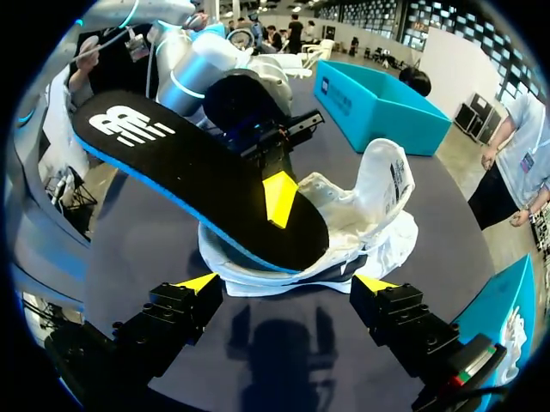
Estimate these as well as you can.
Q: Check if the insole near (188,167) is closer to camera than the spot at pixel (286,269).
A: Yep
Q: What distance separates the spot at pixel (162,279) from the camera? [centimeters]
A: 21.1 cm
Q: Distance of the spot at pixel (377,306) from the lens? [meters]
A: 0.069 m
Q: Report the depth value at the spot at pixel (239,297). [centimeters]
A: 21.1 cm
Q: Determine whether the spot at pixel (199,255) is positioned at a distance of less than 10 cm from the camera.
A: Nope
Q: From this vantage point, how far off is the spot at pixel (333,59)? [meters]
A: 3.305 m
